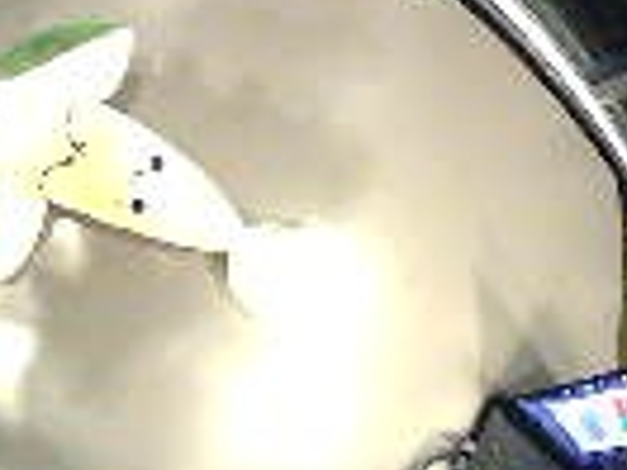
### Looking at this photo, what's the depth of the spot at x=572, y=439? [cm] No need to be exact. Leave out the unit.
36

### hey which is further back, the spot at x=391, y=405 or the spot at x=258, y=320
spot at x=391, y=405

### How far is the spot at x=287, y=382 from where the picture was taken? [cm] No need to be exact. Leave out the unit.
26

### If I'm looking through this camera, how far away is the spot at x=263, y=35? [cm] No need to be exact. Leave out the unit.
30

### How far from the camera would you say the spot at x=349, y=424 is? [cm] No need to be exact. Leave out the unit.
28

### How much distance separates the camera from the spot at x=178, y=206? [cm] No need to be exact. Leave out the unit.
20

